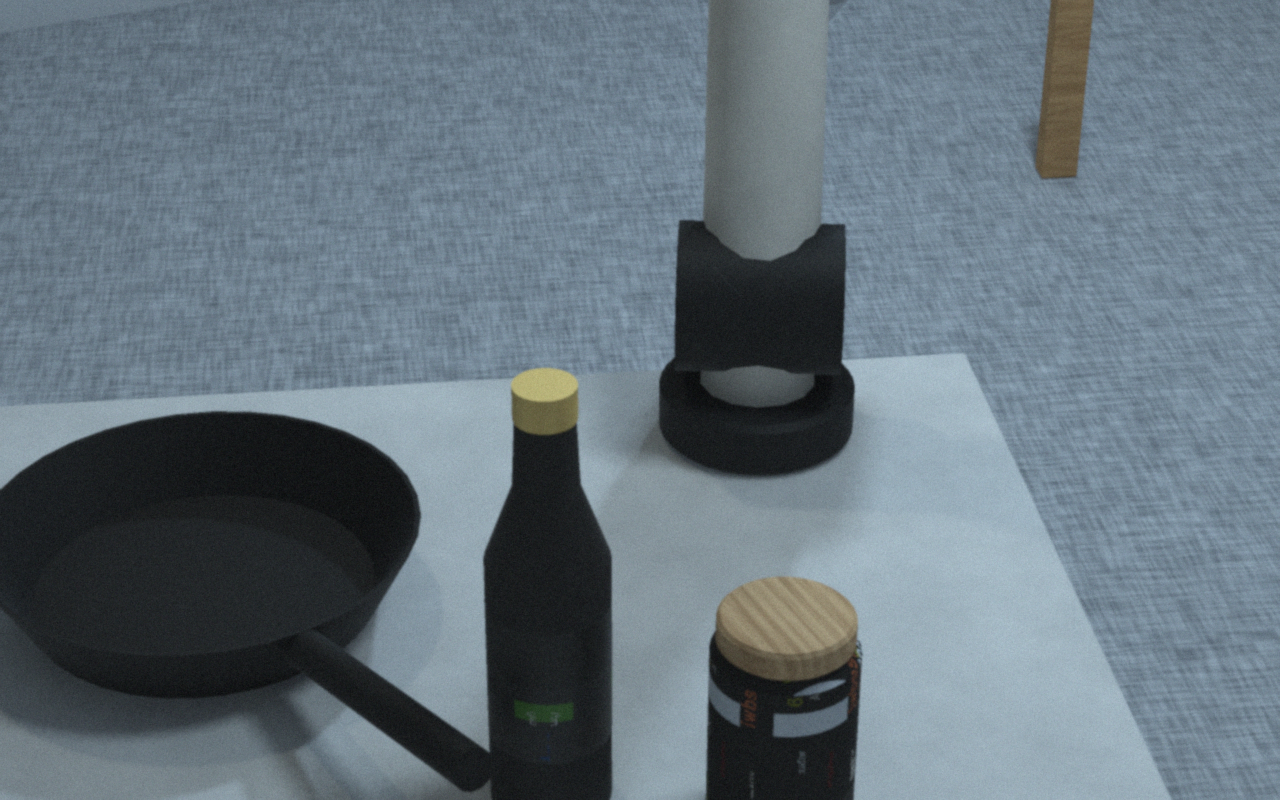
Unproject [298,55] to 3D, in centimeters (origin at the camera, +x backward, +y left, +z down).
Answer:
(-405.0, 54.2, -54.7)

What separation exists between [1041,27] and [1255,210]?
70.4 centimetres

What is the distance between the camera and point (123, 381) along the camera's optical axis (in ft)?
10.365

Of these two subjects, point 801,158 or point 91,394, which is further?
point 91,394

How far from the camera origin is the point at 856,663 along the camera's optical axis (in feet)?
3.860

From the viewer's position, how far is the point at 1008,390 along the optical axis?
3.149 metres

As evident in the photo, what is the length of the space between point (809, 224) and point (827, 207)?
2122mm

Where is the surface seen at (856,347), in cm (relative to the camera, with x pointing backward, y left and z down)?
(-324.1, -27.5, -6.7)

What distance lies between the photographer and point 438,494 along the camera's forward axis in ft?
4.888

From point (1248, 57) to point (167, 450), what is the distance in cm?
292.4

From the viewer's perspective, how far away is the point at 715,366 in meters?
1.498

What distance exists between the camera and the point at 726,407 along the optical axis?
1.509 metres

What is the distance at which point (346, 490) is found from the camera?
1.456 meters

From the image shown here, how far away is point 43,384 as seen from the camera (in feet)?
10.341

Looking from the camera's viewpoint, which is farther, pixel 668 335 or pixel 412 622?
pixel 668 335

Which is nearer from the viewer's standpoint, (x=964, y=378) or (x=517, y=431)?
(x=517, y=431)

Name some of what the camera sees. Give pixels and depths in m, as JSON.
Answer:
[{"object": "bottle", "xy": [548, 610], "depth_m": 1.166}]

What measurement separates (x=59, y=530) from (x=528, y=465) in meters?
0.401
